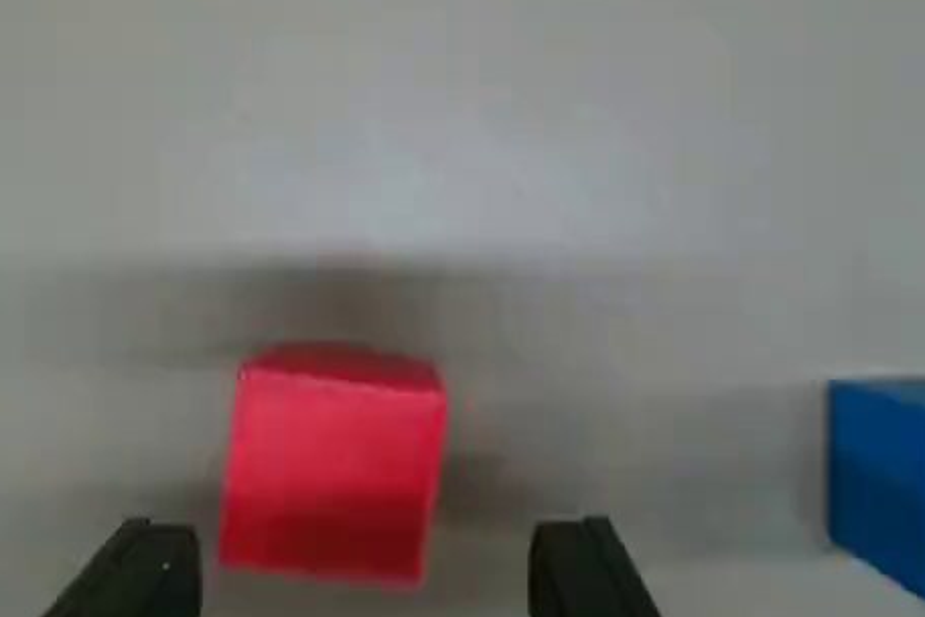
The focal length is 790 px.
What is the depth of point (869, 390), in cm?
21.9
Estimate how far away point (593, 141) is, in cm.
22.9
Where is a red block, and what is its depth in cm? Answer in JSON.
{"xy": [335, 465], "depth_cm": 18.2}
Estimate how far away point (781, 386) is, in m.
0.235
